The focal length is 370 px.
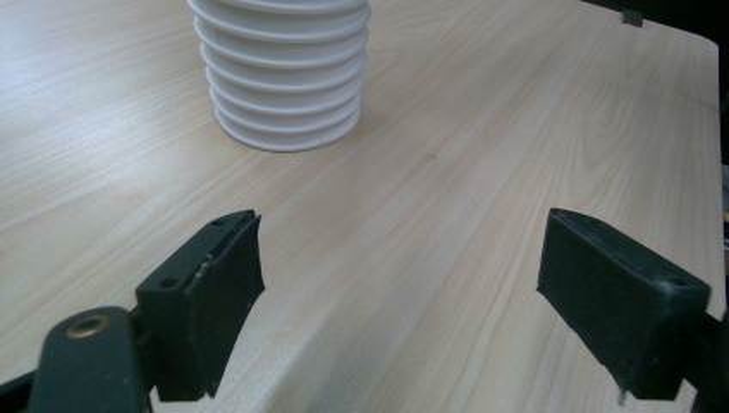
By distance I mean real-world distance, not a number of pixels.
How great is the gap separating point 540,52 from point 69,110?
1.169 ft

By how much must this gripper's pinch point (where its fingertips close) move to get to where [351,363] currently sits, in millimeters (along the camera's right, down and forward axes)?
(-14, 48, 19)

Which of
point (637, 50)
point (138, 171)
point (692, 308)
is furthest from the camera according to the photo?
point (637, 50)

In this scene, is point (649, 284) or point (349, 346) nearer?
point (649, 284)

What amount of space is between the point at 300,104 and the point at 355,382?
12.8 centimetres

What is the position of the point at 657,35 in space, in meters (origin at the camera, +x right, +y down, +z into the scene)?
(0.319, -0.187, 0.404)

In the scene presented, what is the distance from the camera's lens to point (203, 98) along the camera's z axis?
229 millimetres

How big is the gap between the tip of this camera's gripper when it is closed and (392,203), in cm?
7.4

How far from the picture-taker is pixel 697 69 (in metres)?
0.352

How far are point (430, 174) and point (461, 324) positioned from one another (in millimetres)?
86

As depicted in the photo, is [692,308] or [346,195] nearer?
[692,308]

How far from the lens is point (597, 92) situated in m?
0.295

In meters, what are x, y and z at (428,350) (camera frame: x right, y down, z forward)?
(0.024, 0.054, 0.139)

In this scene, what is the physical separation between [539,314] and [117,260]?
173 millimetres

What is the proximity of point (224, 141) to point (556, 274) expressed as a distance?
17.6 centimetres

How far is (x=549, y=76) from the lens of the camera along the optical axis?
30.3 centimetres

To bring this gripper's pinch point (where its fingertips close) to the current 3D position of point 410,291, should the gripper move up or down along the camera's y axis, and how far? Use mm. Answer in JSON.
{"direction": "down", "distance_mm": 28}

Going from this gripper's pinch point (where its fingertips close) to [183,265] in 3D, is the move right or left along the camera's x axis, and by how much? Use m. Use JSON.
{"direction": "left", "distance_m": 0.043}

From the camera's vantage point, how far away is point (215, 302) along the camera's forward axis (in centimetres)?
7.3

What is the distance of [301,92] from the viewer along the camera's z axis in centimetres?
17.8

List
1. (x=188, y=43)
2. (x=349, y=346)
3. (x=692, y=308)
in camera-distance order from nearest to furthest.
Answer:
1. (x=692, y=308)
2. (x=349, y=346)
3. (x=188, y=43)

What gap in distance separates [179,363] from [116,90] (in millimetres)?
221

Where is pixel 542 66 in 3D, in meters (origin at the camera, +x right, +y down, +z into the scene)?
(0.150, -0.119, 0.314)

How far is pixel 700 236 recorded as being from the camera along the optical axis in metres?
0.197

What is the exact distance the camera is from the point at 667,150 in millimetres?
250

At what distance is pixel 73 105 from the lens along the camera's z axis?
21.0 cm

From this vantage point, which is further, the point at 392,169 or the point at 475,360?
the point at 392,169
